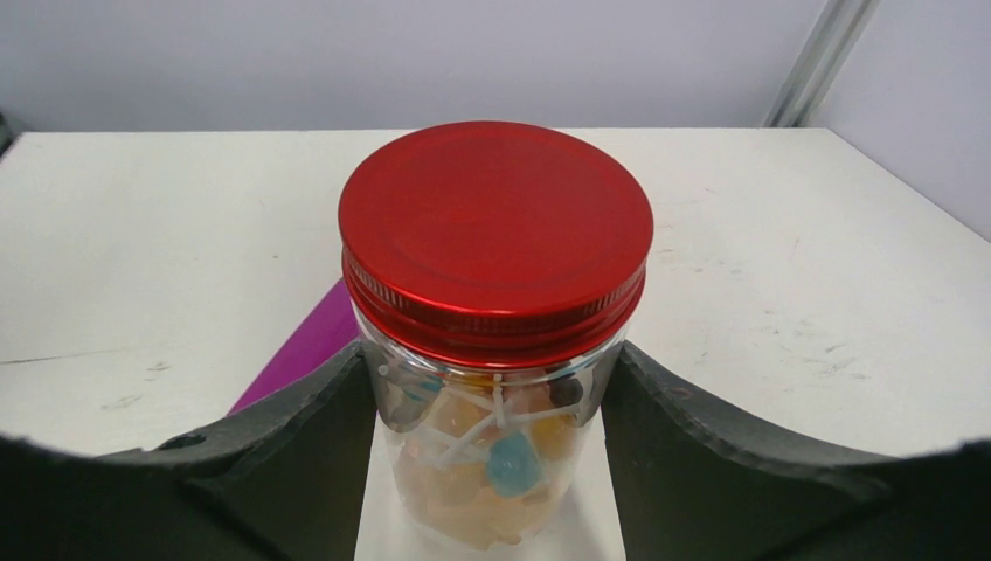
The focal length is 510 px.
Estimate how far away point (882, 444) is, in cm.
24.7
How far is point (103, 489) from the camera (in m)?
0.04
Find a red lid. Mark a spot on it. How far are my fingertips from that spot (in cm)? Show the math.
Where the fingertips would meet: at (491, 345), depth ≈ 14.9 cm
Red lid: at (497, 222), depth ≈ 9.4 cm
Forward = object depth − fingertip depth = 9.4 − 14.9 = -5.5 cm
Right of the fingertips ≈ 0.1 cm
Down from the fingertips ≈ -2.9 cm
Straight-line distance = √(forward² + right² + down²) = √((-5.5)² + 0.1² + (-2.9)²) = 6.2 cm
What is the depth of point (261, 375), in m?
0.20
